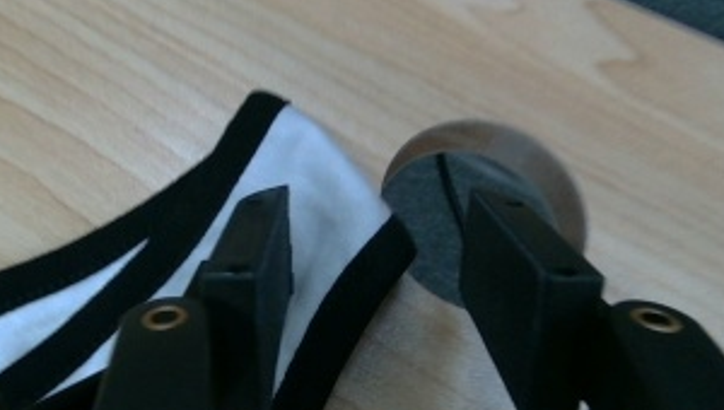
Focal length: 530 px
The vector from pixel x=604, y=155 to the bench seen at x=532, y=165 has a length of 1.9 centimeters.
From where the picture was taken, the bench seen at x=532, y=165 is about 13.8 centimeters away.
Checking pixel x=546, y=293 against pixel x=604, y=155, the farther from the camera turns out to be pixel x=604, y=155.
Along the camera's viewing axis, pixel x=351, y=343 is 11.1 centimeters out.
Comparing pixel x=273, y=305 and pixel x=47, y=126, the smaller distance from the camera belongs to pixel x=273, y=305.
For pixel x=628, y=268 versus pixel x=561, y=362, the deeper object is pixel x=628, y=268.
